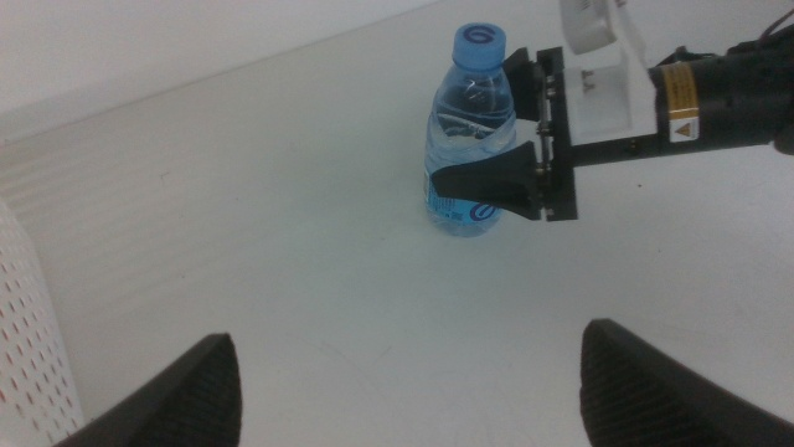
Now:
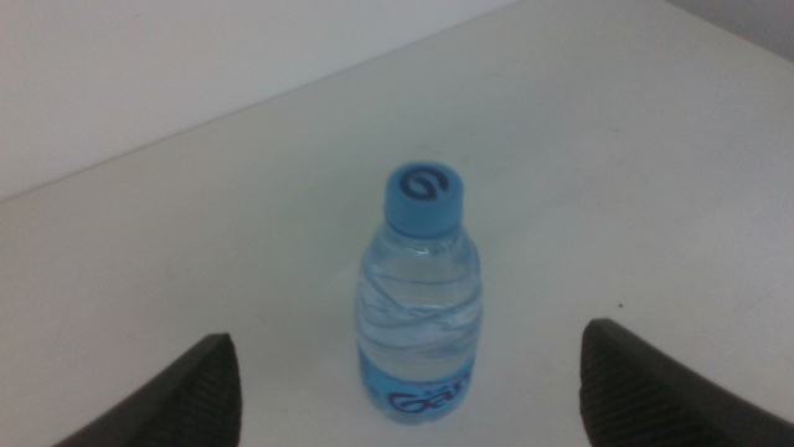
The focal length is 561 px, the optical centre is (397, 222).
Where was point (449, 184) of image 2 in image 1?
[496, 35]
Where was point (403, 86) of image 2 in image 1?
[450, 5]
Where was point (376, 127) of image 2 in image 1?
[427, 37]
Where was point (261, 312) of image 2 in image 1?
[340, 167]
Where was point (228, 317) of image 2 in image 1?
[316, 170]
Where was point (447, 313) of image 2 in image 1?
[488, 132]
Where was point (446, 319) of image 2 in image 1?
[487, 138]
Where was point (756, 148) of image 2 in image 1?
hidden
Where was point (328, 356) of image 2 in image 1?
[392, 197]
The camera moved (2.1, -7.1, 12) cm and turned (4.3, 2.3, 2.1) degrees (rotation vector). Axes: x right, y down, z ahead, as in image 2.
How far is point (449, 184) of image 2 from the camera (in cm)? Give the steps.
Same point in image 1: (496, 35)
Lens distortion: small
With the camera's turn undone = (496, 35) rotated by (-4.3, -2.3, -2.1) degrees = (465, 79)
Disparity in y = 79 − 184 = -105 px
Pixels from centre = 79 − 222 = -143 px
Depth = (focal length × move down − pixels from centre × move ahead) / disparity = (561 × (-7.1) − (-143) × 12) / (-105) = (-3983.1 − (-1716)) / (-105) = -2267.1 / (-105) = 21.6 cm
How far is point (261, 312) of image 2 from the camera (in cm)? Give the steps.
Same point in image 1: (340, 167)
Lens distortion: small
With the camera's turn undone = (340, 167) rotated by (-4.3, -2.3, -2.1) degrees = (316, 212)
Disparity in y = 212 − 312 = -100 px
Pixels from centre = 212 − 222 = -10 px
Depth = (focal length × move down − pixels from centre × move ahead) / disparity = (561 × (-7.1) − (-10) × 12) / (-100) = (-3983.1 − (-120)) / (-100) = -3863.1 / (-100) = 38.6 cm
